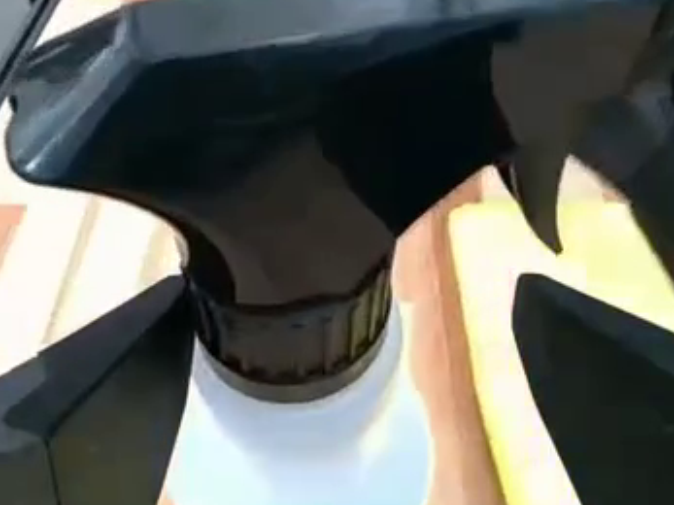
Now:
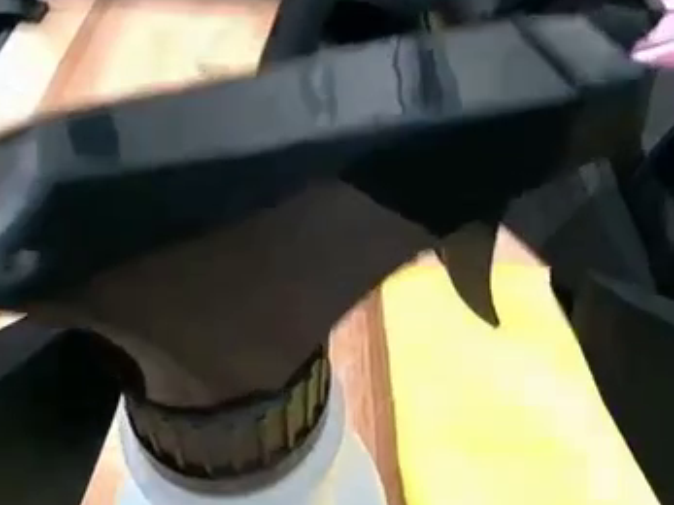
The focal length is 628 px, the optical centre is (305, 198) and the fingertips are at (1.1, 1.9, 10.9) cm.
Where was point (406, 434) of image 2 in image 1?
[481, 360]
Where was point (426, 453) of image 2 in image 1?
[501, 382]
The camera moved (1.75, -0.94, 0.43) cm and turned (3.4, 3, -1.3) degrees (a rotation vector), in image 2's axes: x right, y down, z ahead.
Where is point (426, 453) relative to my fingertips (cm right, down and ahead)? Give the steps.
In image 1: (501, 382)
Lens distortion: small
With the camera's turn undone = (501, 382) rotated by (-3.4, -3, 1.3) degrees = (464, 424)
Shift in x = 464 − 426 = 38 px
Pixels from centre = 464 − 305 = 159 px
Depth = (focal length × move right − pixels from centre × move ahead) ÷ shift = (628 × 1.75 − 159 × 0.43) ÷ 38 = (1099 − 68.37) ÷ 38 = 1030.63 ÷ 38 = 27.1 cm
Right of the camera = (x − centre x) × depth ÷ focal length = (426 − 305) × 27.1 ÷ 628 = 5.2 cm
Down from the camera = (y − centre y) × depth ÷ focal length = (453 − 198) × 27.1 ÷ 628 = 11.0 cm
Offset = (right, down, depth) − fingertips = (5.2, 11.0, 27.1) − (1.1, 1.9, 10.9) = (4.1, 9.1, 16.2) cm
Between the fingers? no
